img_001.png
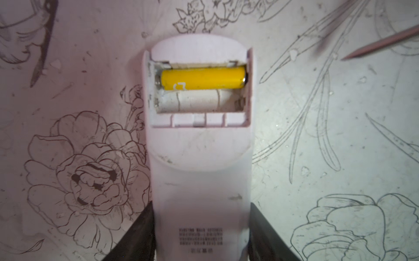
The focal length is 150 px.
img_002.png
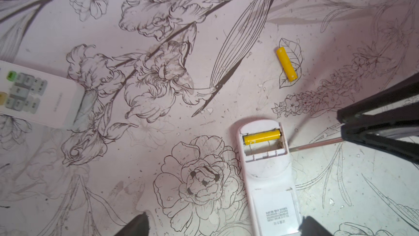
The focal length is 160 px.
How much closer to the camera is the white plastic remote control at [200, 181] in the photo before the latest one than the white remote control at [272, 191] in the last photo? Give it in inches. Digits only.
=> 4.1
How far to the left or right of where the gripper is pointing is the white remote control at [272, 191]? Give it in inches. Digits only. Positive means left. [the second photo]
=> -2.2
